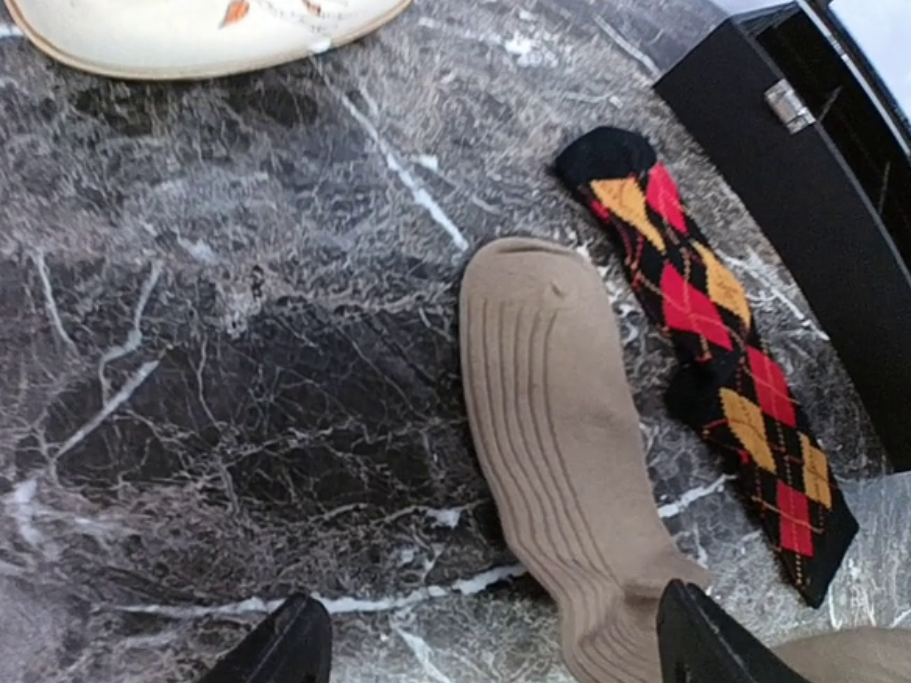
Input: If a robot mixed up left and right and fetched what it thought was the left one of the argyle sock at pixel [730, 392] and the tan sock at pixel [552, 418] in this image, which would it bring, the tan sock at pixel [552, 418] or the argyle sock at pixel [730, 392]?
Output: the argyle sock
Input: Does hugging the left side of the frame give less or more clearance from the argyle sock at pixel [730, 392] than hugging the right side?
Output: more
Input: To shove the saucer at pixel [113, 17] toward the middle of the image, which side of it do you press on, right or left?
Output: left
